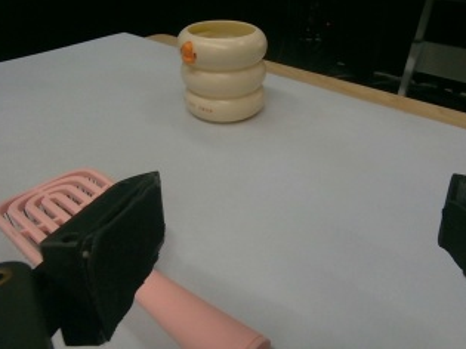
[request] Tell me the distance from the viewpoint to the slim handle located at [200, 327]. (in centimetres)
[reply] 16.8
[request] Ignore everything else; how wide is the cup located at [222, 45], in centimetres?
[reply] 9.7
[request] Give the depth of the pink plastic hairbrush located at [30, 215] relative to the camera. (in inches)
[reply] 8.7
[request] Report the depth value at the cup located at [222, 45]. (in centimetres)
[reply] 33.3
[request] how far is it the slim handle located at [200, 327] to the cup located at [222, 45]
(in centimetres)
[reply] 26.9
